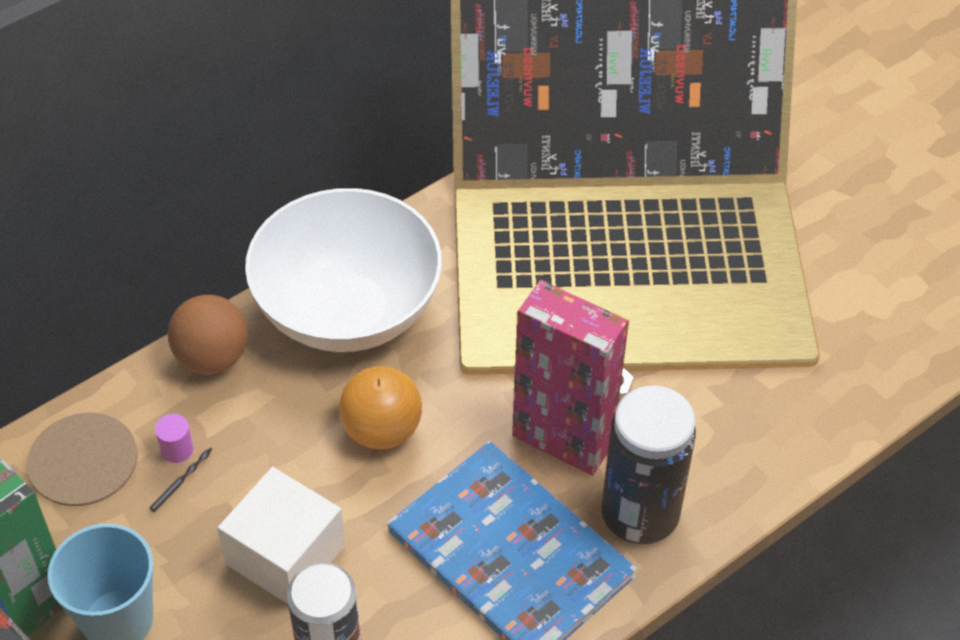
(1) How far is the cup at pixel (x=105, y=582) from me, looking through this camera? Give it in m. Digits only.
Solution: 1.41
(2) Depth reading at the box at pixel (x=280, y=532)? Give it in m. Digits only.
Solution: 1.39
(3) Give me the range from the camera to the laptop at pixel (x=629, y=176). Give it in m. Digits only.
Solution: 1.70
